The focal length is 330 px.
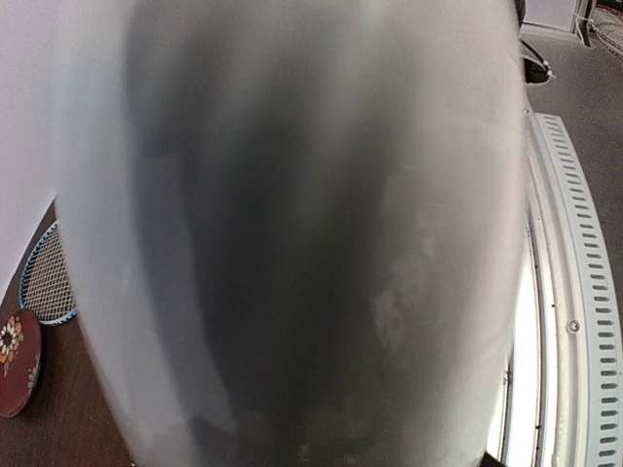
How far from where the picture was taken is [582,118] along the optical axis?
0.319m

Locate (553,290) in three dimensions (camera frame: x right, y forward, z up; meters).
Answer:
(0.201, 0.231, -0.040)

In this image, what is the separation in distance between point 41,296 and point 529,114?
0.717m

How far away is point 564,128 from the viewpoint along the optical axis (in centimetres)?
31.7

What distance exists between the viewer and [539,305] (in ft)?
0.750

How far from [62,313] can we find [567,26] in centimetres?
99.3

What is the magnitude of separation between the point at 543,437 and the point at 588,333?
9.4 cm

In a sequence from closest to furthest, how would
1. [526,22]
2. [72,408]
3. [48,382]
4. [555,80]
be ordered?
1. [72,408]
2. [48,382]
3. [555,80]
4. [526,22]

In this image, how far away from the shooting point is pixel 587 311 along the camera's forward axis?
0.695 feet

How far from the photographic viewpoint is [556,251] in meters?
0.247

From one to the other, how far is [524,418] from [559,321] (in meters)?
0.085

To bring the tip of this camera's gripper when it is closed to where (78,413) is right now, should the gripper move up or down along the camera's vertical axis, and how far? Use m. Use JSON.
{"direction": "down", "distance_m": 0.133}

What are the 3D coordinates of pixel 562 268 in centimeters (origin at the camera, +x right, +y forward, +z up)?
(21.7, 23.8, -2.2)

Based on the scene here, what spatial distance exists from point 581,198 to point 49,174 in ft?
2.785

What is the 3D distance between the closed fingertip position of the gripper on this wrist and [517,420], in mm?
192

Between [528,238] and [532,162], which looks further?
[532,162]

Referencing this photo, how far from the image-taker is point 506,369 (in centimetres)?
21.3

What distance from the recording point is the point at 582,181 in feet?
0.902

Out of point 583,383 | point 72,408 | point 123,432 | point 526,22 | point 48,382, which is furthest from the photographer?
point 526,22

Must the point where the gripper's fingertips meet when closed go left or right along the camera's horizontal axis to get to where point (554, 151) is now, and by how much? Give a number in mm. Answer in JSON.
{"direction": "right", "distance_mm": 272}

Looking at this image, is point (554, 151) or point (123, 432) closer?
point (123, 432)

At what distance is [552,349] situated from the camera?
207 mm

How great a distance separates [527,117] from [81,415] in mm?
630

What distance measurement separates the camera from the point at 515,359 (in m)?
0.214

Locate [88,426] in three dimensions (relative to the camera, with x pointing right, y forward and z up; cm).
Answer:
(-24.4, 24.8, -19.3)

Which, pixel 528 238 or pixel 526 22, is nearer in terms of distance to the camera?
pixel 528 238

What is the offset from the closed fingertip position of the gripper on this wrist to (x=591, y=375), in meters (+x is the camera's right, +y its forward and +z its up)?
(0.218, 0.093, -0.053)
